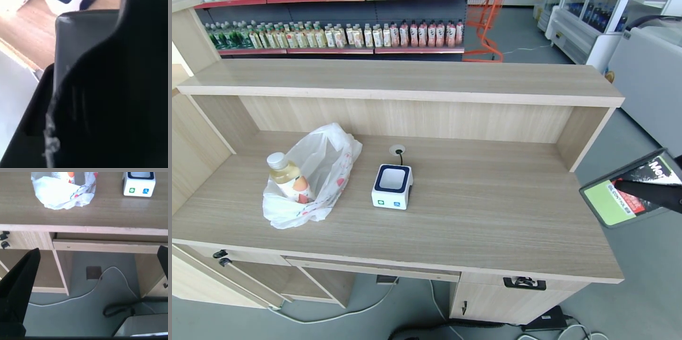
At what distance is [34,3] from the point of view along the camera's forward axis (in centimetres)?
66.8

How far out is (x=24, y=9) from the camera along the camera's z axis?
0.673 m

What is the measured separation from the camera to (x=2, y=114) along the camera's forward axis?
1467 millimetres

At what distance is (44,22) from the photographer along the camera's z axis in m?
0.616

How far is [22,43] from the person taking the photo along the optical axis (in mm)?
612

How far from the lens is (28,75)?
1.530m

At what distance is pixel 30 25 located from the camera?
24.92 inches

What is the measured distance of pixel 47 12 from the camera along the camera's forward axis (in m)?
0.628
